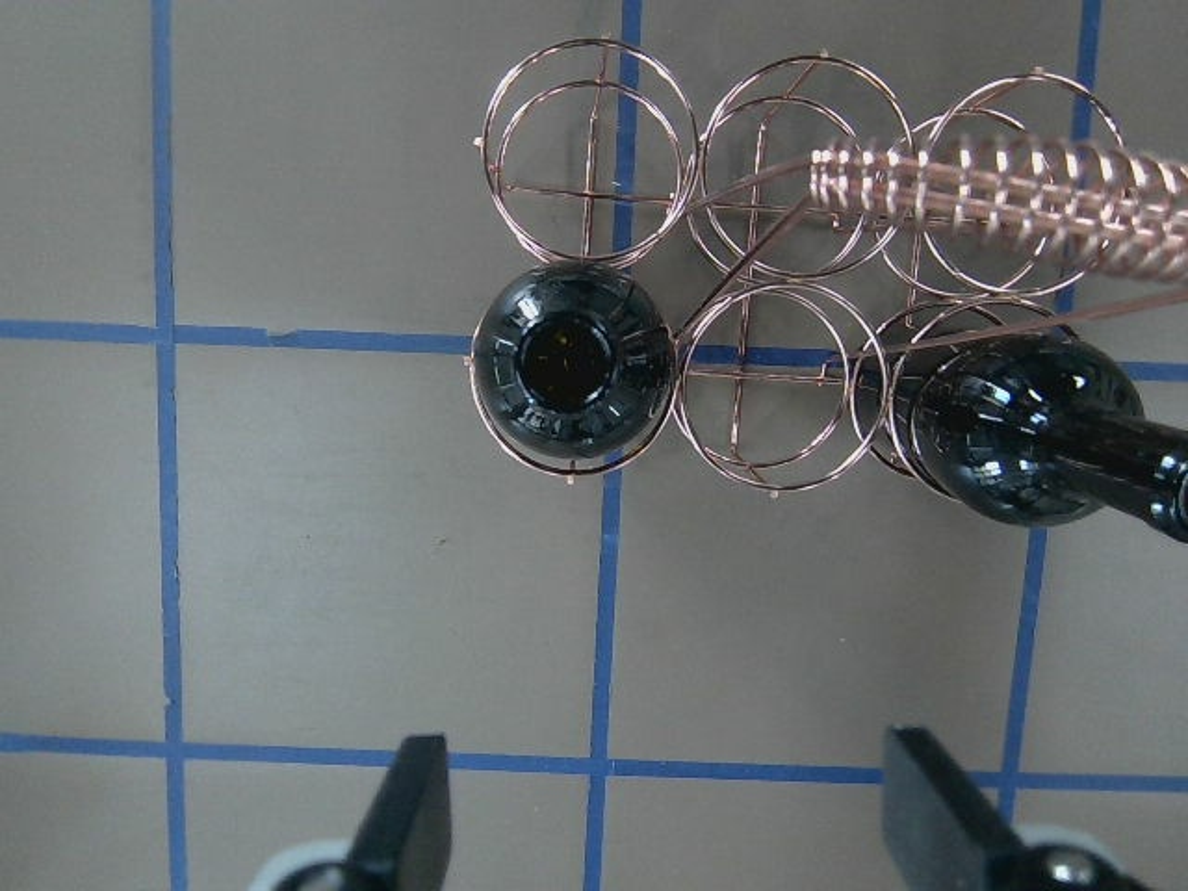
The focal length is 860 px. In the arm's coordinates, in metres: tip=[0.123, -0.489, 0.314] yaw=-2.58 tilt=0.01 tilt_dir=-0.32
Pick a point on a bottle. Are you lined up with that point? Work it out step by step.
Bottle: pixel (1025, 426)
Spot straight below the gripper: (626, 504)
Gap right in the picture ≈ 0.132 m
Gap up in the picture ≈ 0.052 m
Picture right, in the arm's axes = (cos(yaw), sin(yaw)) = (cos(-2.58), sin(-2.58)) = (-0.846, -0.533)
Picture up, in the arm's axes = (-sin(yaw), cos(yaw)) = (0.533, -0.846)
Move = gap right * picture right + gap up * picture up = 0.132 * (-0.846, -0.533) + 0.052 * (0.533, -0.846) = (-0.084, -0.114) m
New position = tip + move = (0.123, -0.489) + (-0.084, -0.114) = (0.039, -0.603) m
Distance to move = sqrt((-0.084)^2 + (-0.114)^2) = 0.142 m
Lined up (within 0.02 m)? 0.142 >= 0.02, so no
